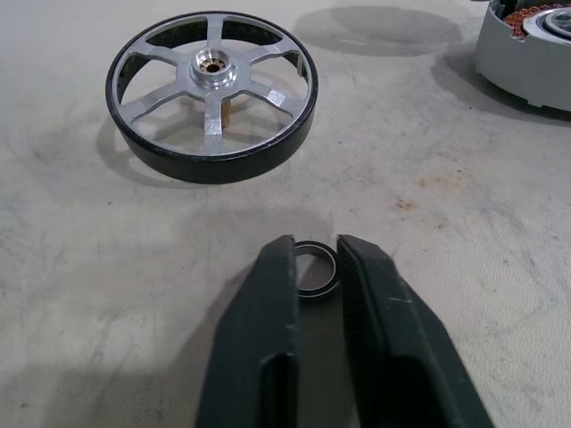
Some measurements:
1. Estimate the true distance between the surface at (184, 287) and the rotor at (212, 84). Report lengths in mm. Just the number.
79
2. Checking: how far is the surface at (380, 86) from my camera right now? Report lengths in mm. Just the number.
180
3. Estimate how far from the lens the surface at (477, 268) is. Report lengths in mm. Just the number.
105
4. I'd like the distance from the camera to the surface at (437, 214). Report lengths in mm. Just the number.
120
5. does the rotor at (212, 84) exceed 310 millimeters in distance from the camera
no
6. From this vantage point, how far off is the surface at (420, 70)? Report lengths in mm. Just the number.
188
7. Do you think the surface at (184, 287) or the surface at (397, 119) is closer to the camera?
surface at (184, 287)
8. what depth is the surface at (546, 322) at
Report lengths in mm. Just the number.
93
